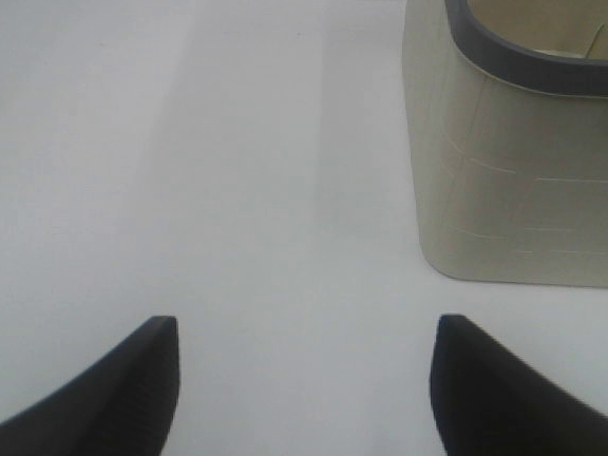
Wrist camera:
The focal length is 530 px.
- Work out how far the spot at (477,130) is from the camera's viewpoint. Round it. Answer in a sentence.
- I'd say 12 inches.
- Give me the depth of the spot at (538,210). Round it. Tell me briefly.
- Depth: 13 inches.
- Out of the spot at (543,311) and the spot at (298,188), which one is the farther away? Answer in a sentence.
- I think the spot at (298,188).
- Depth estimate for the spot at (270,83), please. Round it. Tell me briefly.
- About 22 inches from the camera.
